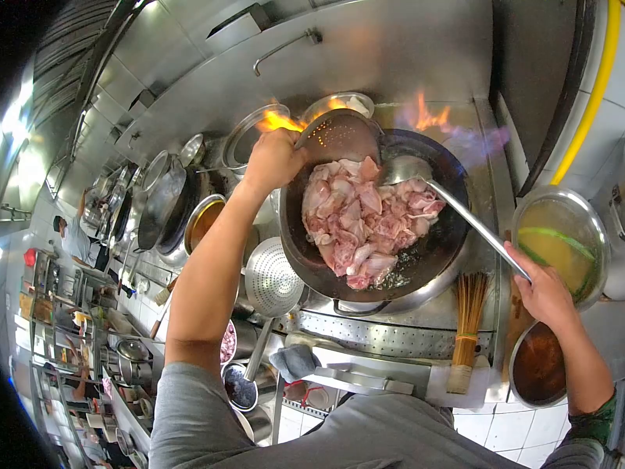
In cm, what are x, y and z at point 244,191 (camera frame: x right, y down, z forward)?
(-9.0, -5.6, 30.2)

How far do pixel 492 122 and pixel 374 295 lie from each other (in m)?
0.762

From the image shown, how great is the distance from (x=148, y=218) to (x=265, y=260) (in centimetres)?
89.8

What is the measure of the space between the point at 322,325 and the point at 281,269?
0.223m

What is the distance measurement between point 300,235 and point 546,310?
0.525m

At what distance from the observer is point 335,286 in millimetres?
504

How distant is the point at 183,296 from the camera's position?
26.9 cm

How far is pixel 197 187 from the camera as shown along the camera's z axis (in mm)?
1039

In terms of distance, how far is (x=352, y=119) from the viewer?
18.49 inches

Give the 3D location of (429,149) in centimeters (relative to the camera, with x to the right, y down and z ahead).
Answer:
(30.1, -22.7, 55.1)

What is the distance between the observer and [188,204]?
1.019 m

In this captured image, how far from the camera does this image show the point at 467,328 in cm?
42.9

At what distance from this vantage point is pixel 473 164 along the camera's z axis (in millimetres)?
613

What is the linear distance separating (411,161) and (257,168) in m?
0.330

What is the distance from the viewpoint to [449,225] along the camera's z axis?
1.516 ft

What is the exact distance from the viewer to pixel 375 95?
89.1 centimetres

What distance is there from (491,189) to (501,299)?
13.36 inches

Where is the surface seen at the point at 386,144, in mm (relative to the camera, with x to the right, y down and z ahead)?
(198, -250, 610)
